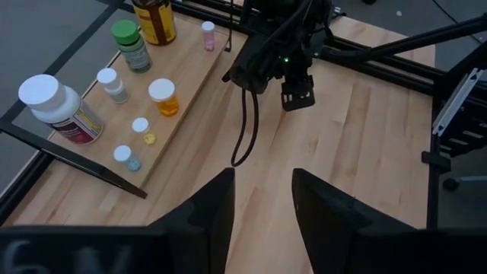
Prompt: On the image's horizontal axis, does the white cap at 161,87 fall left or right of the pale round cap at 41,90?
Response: right

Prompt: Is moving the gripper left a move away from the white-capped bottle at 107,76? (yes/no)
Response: no

